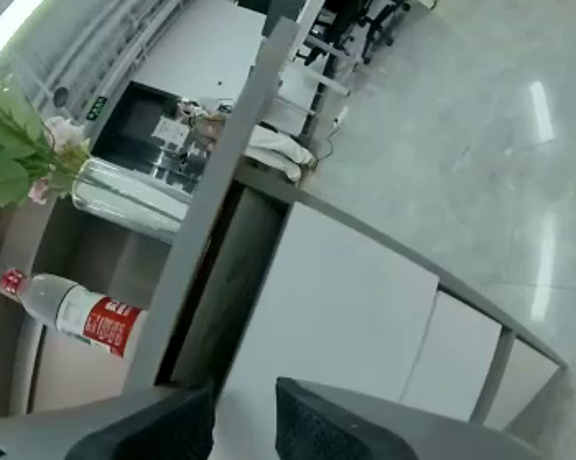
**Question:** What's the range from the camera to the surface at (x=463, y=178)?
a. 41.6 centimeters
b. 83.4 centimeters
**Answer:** b. 83.4 centimeters

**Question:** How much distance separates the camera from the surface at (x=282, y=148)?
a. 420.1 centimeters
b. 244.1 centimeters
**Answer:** b. 244.1 centimeters

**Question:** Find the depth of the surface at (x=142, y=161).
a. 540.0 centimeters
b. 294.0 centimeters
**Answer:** b. 294.0 centimeters

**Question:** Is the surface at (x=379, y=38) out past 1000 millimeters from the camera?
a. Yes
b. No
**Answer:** a. Yes

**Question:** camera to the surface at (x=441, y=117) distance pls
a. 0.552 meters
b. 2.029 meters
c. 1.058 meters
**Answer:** c. 1.058 meters

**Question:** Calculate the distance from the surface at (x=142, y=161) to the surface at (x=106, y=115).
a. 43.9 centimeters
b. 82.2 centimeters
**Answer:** b. 82.2 centimeters

